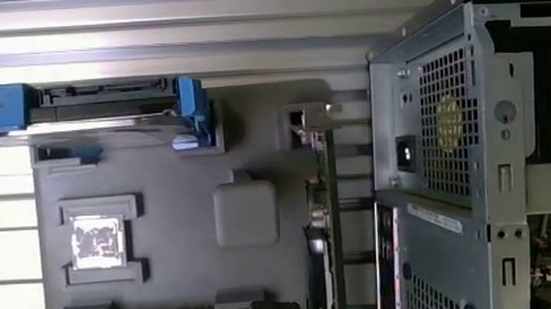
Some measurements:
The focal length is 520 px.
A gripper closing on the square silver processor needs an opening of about four centimetres.
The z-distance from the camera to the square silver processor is thirty-six centimetres.
